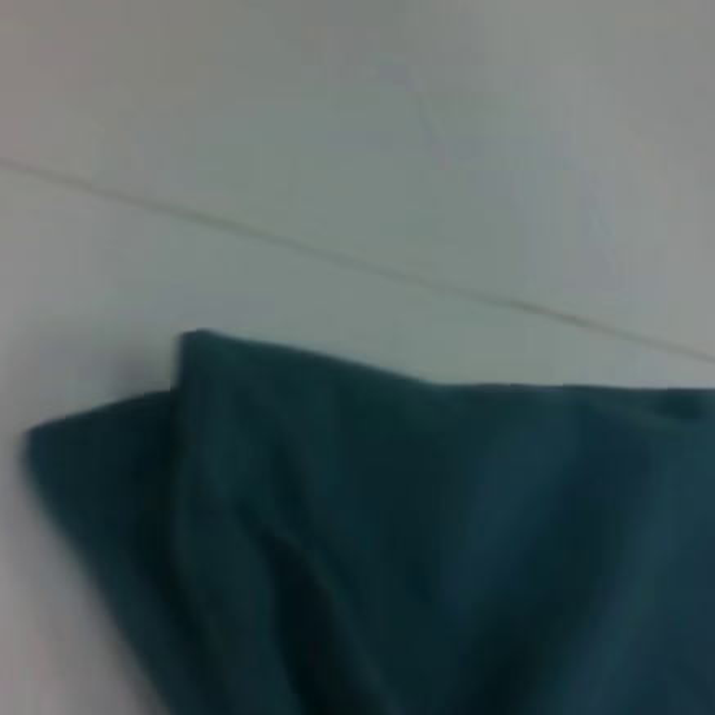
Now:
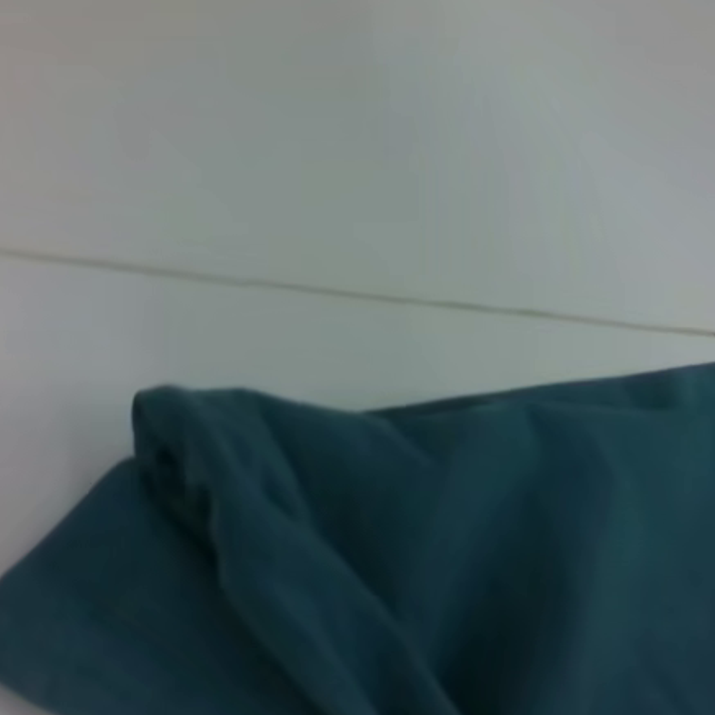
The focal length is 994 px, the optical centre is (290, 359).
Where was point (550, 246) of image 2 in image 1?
[589, 257]
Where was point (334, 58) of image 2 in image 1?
[396, 52]
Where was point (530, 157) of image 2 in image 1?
[574, 173]
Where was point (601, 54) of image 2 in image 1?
[641, 88]
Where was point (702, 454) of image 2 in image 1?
out of view
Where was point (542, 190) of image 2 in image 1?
[583, 204]
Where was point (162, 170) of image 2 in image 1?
[234, 132]
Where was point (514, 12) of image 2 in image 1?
[563, 36]
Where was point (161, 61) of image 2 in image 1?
[236, 30]
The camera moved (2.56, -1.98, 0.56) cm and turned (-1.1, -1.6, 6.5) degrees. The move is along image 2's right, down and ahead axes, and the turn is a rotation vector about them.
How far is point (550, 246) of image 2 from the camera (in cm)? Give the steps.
Match in image 1: (589, 257)
Lens distortion: small
Corrected for the turn = (589, 257) rotated by (1.1, 1.6, -6.5) degrees = (605, 202)
Parallax in x = 605 - 550 = 55 px
Pixels from centre = 605 - 290 = 315 px
Depth = (focal length * move right - pixels from centre * move ahead) / parallax = (994 * 2.56 - 315 * 0.56) / 55 = (2544.64 - 176.4) / 55 = 2368.24 / 55 = 43.1 cm
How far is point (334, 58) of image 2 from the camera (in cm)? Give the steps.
Match in image 1: (396, 52)
Lens distortion: small
Corrected for the turn = (396, 52) rotated by (1.1, 1.6, -6.5) degrees = (388, 18)
Parallax in x = 388 - 334 = 54 px
Pixels from centre = 388 - 290 = 98 px
Depth = (focal length * move right - pixels from centre * move ahead) / parallax = (994 * 2.56 - 98 * 0.56) / 54 = (2544.64 - 54.88) / 54 = 2489.76 / 54 = 46.1 cm
